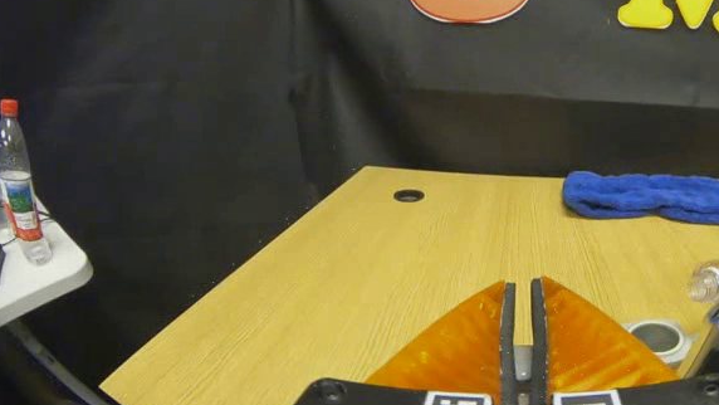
<question>How far away does pixel x=713, y=116 sit from the point where this was shot? In millimetres, please. Roughly is fine.</question>
<answer>509</answer>
<question>What's the distance to pixel x=561, y=250 from the camera position? In millimetres, please. Roughly is fine.</question>
<answer>475</answer>
<question>Depth reading at pixel x=712, y=69? In millimetres, please. Roughly is fine.</question>
<answer>479</answer>
<question>Report the depth value at pixel x=515, y=74. In millimetres, please. Roughly is fine.</question>
<answer>676</answer>
<question>What's the straight distance from pixel x=713, y=116 over to pixel x=515, y=74? In millimetres, please. Roughly is fine.</question>
<answer>406</answer>
<question>Which object has the greater depth, pixel x=533, y=179 or pixel x=326, y=248?</question>
<answer>pixel x=533, y=179</answer>
<question>distance camera pixel x=712, y=91
In millimetres, please. Roughly is fine.</question>
<answer>493</answer>
<question>Between pixel x=712, y=91 and pixel x=561, y=250, how far is it? In millimetres, please. Roughly is fine.</question>
<answer>476</answer>
